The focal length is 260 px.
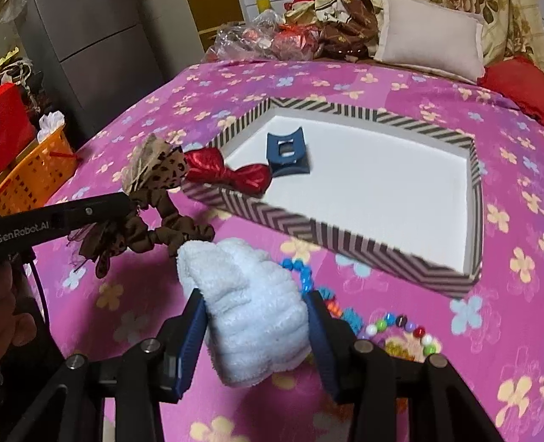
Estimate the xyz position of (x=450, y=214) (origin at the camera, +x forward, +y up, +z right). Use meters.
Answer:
(0.231, 0.008, 0.192)

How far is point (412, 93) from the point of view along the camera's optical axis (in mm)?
415

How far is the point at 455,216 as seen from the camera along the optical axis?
228 millimetres

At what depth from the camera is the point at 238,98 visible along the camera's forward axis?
1.746 ft

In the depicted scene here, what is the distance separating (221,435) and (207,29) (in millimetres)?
1651

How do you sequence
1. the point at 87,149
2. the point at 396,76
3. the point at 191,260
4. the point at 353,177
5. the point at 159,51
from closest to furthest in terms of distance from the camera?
the point at 191,260
the point at 353,177
the point at 396,76
the point at 87,149
the point at 159,51

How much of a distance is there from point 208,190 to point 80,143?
4.490 feet

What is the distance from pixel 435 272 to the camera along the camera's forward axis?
0.168 meters

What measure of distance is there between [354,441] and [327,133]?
374 mm

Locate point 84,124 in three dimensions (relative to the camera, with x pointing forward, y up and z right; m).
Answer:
(1.014, 0.512, -0.955)

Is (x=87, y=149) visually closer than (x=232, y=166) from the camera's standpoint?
No

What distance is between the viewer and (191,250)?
12.3 cm

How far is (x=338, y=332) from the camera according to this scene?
0.081 metres

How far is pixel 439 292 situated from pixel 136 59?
160.2 centimetres

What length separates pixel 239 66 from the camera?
2.494 feet

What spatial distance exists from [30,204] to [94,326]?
0.420 metres

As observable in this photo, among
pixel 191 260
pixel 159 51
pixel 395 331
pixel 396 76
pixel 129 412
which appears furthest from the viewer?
pixel 159 51

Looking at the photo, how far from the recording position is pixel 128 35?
0.986 meters

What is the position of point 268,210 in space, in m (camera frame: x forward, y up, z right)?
(0.236, 0.010, -0.003)

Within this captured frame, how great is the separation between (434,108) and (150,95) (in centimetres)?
77.4

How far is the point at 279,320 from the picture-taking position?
97mm

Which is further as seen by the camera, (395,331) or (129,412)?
(395,331)
